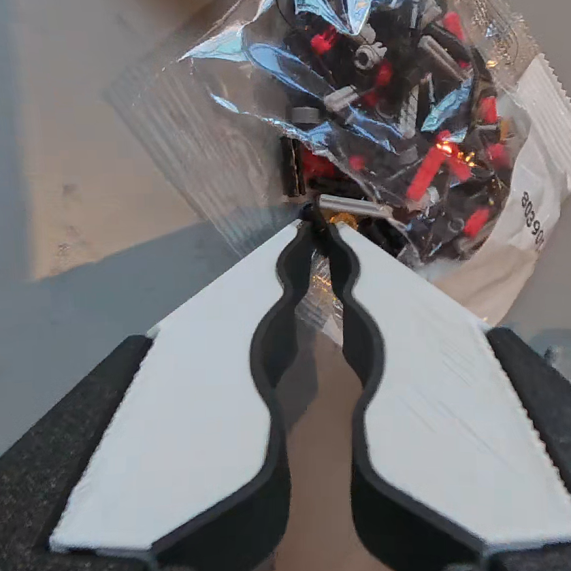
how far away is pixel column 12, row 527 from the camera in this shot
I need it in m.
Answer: 0.067
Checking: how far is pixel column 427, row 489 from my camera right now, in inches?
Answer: 2.7
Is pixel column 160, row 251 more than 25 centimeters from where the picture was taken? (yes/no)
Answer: no
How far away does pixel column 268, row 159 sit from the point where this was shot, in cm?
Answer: 14.7
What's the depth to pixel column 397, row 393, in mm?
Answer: 83
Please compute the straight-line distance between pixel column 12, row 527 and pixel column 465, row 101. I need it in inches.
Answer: 5.4
